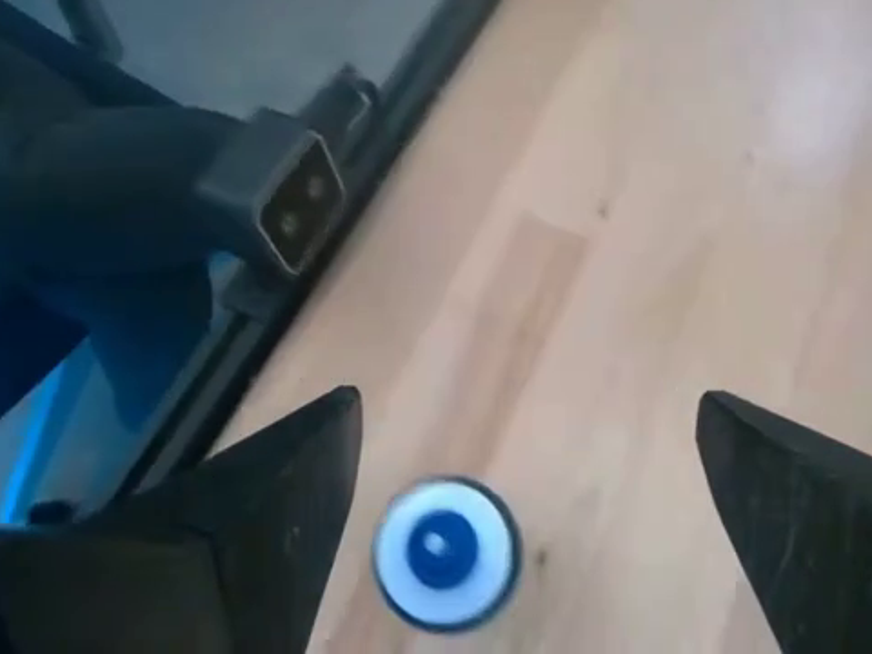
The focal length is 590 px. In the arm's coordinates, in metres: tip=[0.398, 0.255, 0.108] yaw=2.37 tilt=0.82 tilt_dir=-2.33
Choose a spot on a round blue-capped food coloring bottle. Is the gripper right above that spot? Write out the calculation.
Round blue-capped food coloring bottle: at (447, 553)
Where the gripper would land: (506, 517)
Gap right in the picture ≈ -0.015 m
Gap up in the picture ≈ -0.020 m
Picture right, in the arm's axes = (cos(yaw), sin(yaw)) = (cos(2.37), sin(2.37)) = (-0.717, 0.697)
Picture up, in the arm's axes = (-sin(yaw), cos(yaw)) = (-0.697, -0.717)
Move = gap right × picture right + gap up × picture up = -0.015 × (-0.717, 0.697) + (-0.020) × (-0.697, -0.717) = (0.025, 0.004) m
New position = tip + move = (0.398, 0.255) + (0.025, 0.004) = (0.423, 0.259) m
Distance to move = √(0.025² + 0.004²) = 0.025 m
Lined up (within 0.02 m)? 0.025 ≥ 0.02, so no
